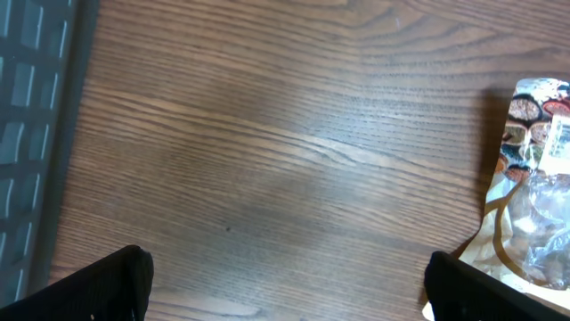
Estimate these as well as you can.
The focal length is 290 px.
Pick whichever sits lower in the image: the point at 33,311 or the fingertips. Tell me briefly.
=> In the image, the point at 33,311 appears lower than the fingertips.
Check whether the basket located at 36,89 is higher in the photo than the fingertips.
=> Yes.
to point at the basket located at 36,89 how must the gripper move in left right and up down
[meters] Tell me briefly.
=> Shift 0.181 meters left and 0.028 meters up.
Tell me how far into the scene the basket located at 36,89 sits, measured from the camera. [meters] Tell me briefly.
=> 0.208 meters from the camera.
